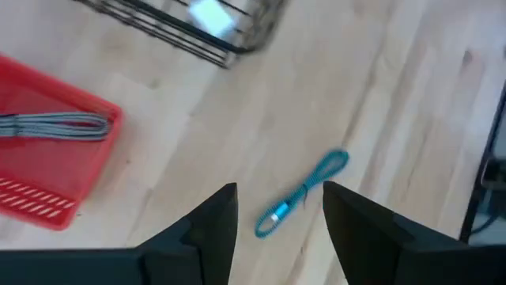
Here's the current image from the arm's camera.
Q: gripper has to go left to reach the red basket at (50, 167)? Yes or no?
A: Yes.
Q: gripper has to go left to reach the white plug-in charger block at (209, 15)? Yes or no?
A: Yes.
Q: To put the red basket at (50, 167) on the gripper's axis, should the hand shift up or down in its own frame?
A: Move down.
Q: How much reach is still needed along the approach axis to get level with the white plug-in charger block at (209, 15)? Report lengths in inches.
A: 8.4 in along the approach axis.
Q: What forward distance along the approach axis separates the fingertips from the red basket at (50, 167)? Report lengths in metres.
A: 0.133 m.
